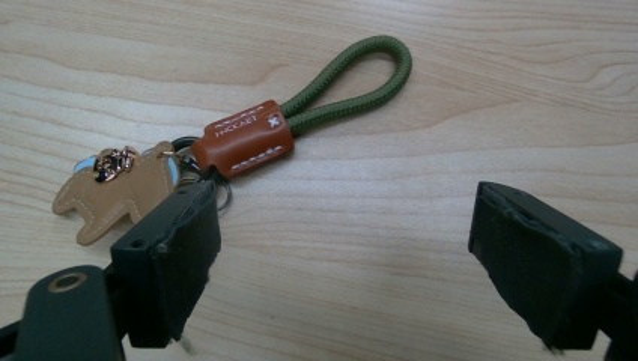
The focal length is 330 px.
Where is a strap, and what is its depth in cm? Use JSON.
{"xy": [384, 44], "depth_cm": 14.8}
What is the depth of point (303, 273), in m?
0.129
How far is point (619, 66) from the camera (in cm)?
15.4
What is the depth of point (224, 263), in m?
0.130
